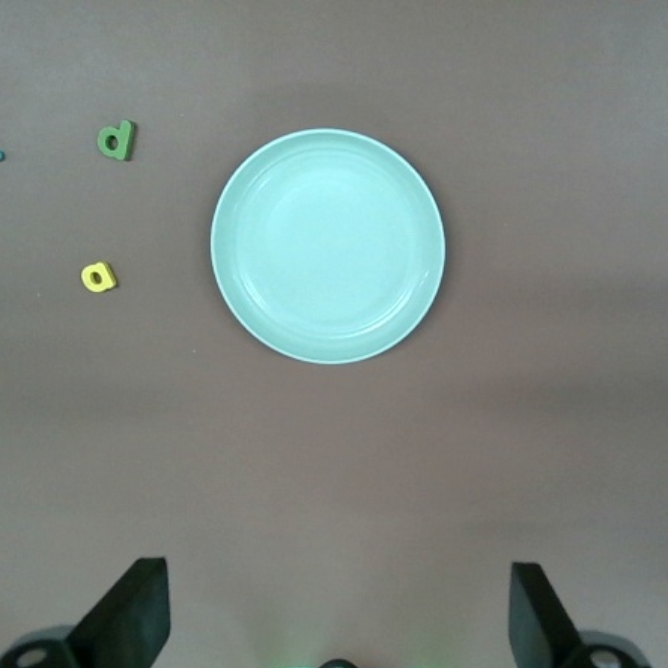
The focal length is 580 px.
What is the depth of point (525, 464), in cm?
59.4
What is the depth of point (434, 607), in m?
0.66
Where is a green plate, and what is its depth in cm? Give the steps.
Position in the image: (330, 244)
Opposite edges: (244, 163), (411, 330)
Span in pixels = √((411 - 244)² + (330 - 163)²) = 236 px
Real span ≈ 19.8 cm
Depth = focal length × real span / span in pixels = 580 × 19.8 / 236 = 48.7 cm
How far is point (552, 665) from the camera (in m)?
0.11
